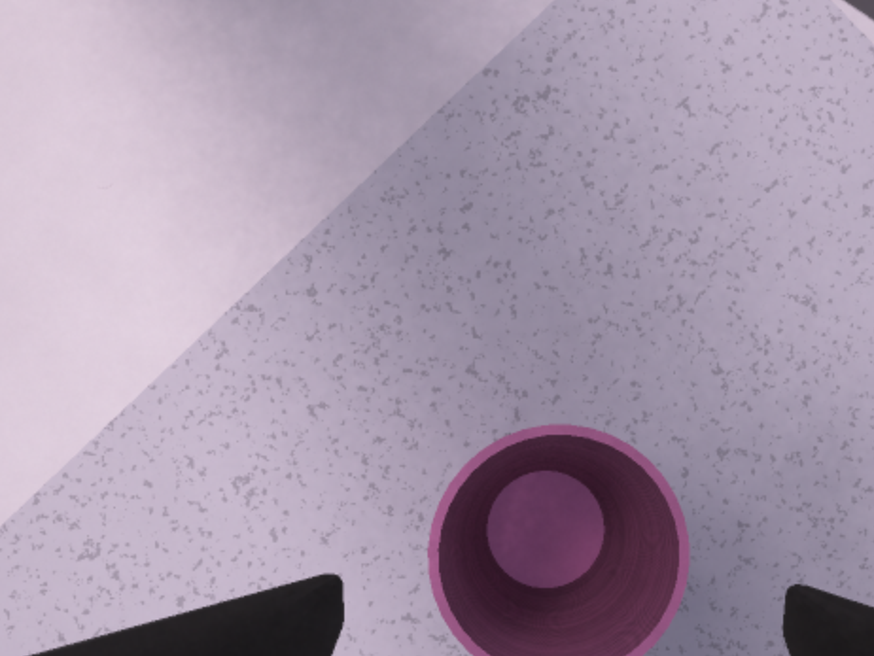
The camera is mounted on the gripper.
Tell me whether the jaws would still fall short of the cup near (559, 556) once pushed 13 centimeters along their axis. Yes.
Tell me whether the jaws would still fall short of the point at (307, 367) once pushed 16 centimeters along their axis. Yes.
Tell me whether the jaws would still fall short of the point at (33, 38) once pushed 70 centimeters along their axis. No.
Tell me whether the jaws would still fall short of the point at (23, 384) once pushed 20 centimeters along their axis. Yes.
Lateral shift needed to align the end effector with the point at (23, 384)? The left/right displacement of the point at (23, 384) relative to the tool tip is 21.6 centimeters left.
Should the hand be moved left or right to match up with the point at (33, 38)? To bring the tool in line with the point at (33, 38), nudge it left.
